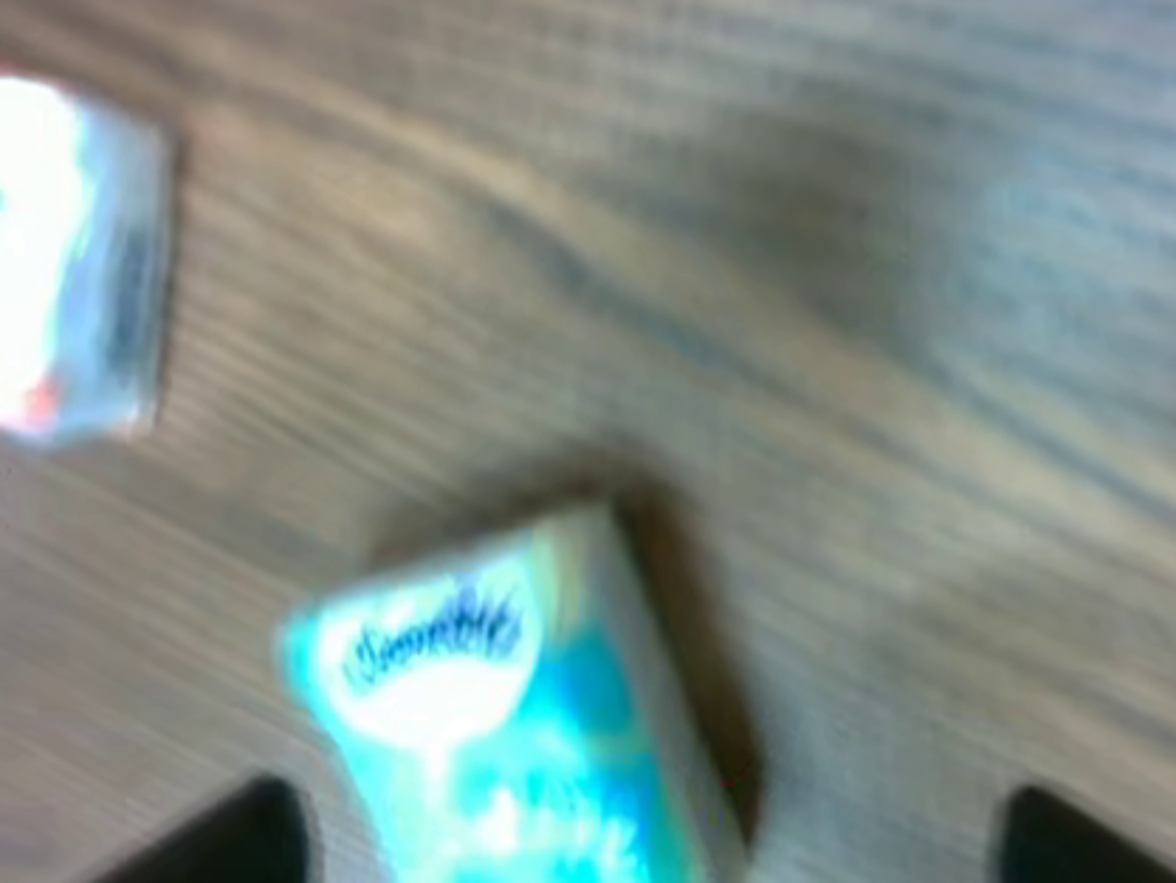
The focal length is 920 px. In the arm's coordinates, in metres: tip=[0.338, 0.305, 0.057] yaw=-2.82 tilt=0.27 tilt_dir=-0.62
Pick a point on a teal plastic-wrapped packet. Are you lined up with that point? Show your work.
Teal plastic-wrapped packet: pixel (478, 667)
Going straight down, the gripper lands at: (717, 625)
Error right in the image: about -0.031 m
Error up in the image: about 0.003 m
Image right, in the arm's axes = (cos(yaw), sin(yaw)) = (cos(-2.82), sin(-2.82)) = (-0.949, -0.316)
Image up, in the arm's axes = (-sin(yaw), cos(yaw)) = (0.316, -0.949)
Move = error right * image right + error up * image up = -0.031 * (-0.949, -0.316) + 0.003 * (0.316, -0.949) = (0.030, 0.007) m
Target = tip + move = (0.338, 0.305) + (0.030, 0.007) = (0.368, 0.312) m
Length of the move = sqrt(0.030^2 + 0.007^2) = 0.031 m
Lined up (within 0.02 m)? 0.031 >= 0.02, so no
